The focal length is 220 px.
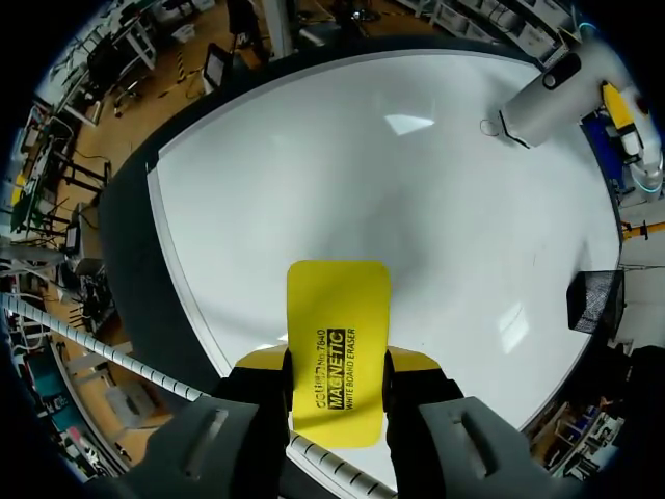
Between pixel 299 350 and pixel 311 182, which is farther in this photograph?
pixel 311 182

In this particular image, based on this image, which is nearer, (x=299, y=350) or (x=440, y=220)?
(x=299, y=350)

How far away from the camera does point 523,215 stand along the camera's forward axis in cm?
18.0

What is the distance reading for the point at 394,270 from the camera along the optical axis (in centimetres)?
17.2

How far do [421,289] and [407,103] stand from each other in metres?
0.19

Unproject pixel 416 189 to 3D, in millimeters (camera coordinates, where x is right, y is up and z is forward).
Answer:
(68, 56, 177)

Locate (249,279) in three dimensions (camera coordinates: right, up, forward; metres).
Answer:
(-0.072, -0.020, 0.168)

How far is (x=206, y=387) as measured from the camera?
0.16 meters

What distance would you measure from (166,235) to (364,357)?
0.21 metres

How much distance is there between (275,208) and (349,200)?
6.1 centimetres

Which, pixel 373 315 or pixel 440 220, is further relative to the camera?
pixel 440 220

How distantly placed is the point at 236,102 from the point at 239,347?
0.818ft

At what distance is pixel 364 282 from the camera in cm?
9.5

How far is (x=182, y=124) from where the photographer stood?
0.18 metres

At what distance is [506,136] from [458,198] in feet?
0.47

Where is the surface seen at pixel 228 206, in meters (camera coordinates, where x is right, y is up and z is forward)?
(-0.096, 0.042, 0.171)

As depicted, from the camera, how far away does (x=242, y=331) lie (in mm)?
165

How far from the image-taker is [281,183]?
17.4 centimetres

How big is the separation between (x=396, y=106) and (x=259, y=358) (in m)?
0.24

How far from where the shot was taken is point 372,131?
180mm

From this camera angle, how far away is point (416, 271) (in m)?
0.17
